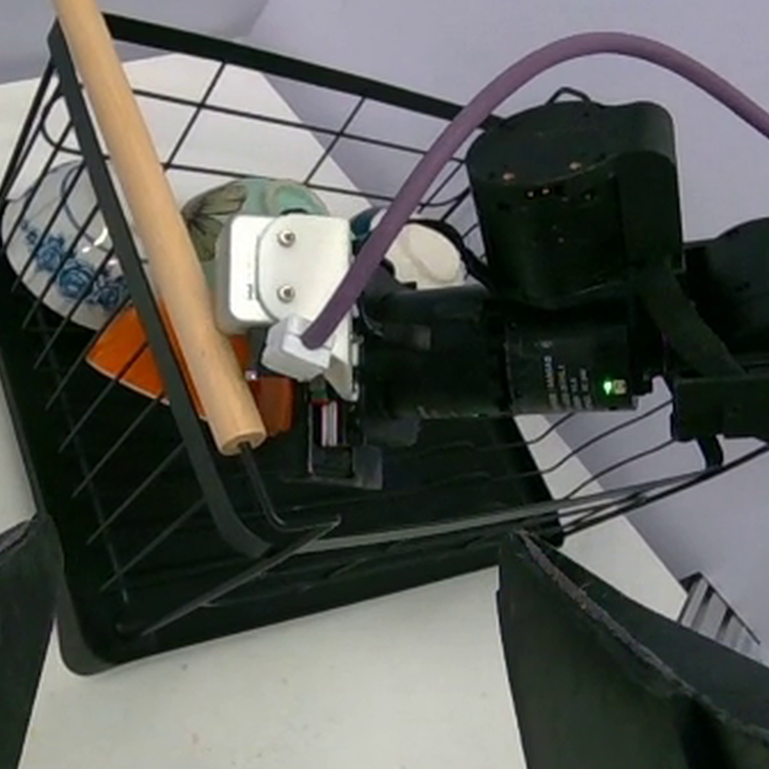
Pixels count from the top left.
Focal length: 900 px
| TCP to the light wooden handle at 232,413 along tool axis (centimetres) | 13.1 |
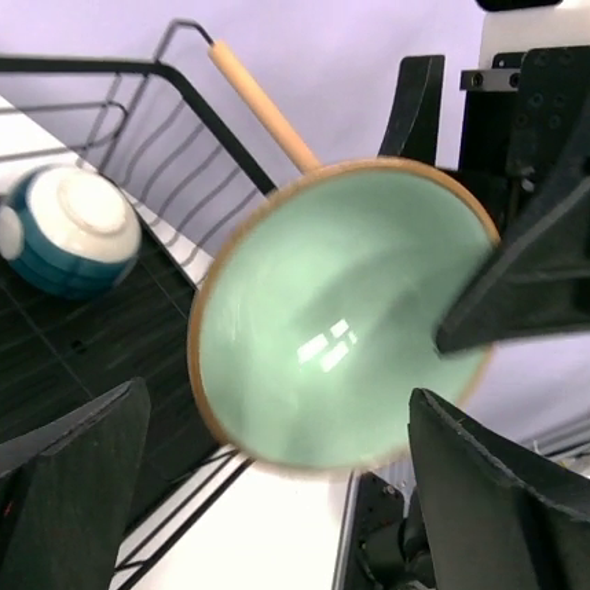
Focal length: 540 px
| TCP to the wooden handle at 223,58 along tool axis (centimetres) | 39.7 |
